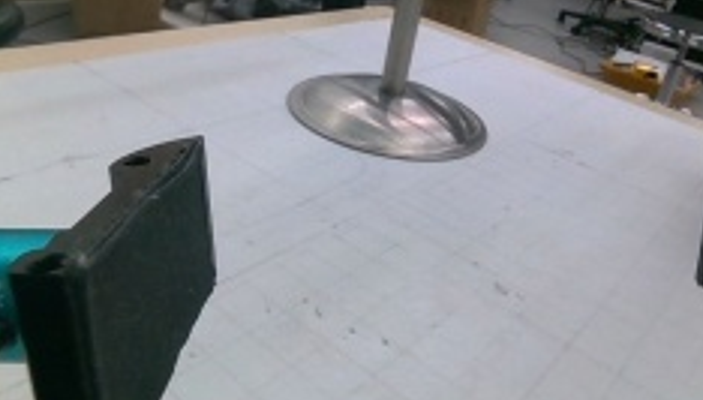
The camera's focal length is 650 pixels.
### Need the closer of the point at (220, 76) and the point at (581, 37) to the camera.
the point at (220, 76)

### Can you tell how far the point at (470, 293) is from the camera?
0.307 m

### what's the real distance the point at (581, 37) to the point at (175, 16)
2.125 m

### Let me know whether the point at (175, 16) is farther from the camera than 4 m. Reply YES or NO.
NO

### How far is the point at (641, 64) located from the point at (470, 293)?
2.810 m

